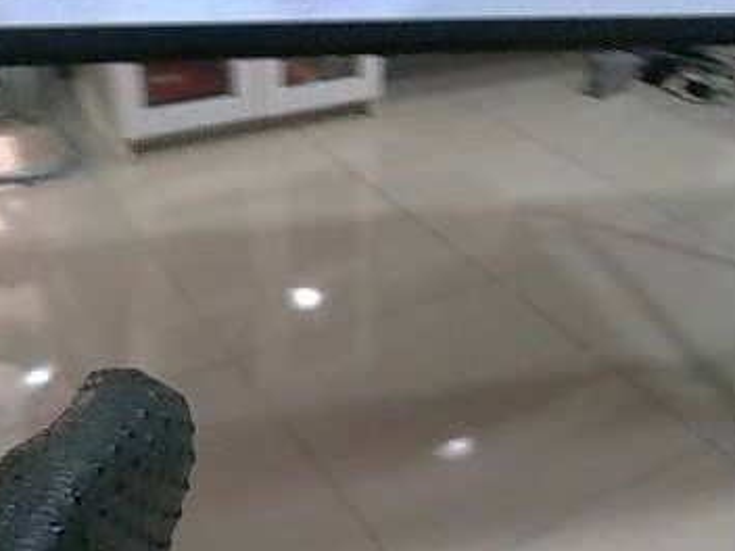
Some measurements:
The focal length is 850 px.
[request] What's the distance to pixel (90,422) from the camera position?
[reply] 3.4 in.
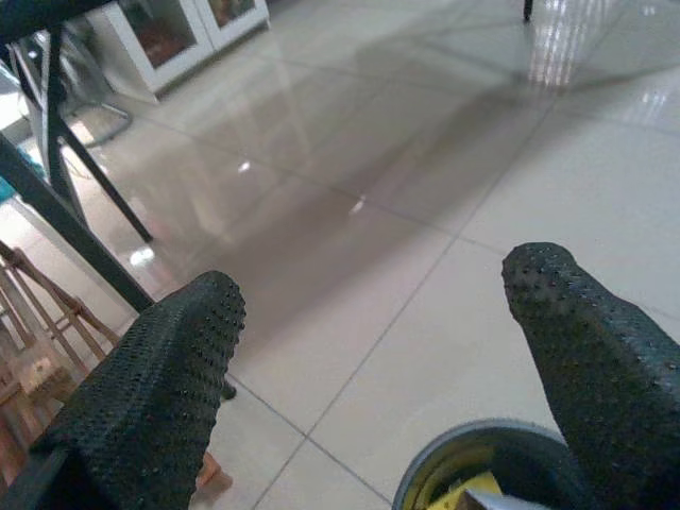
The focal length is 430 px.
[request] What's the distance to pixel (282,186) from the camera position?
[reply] 44.6 in.
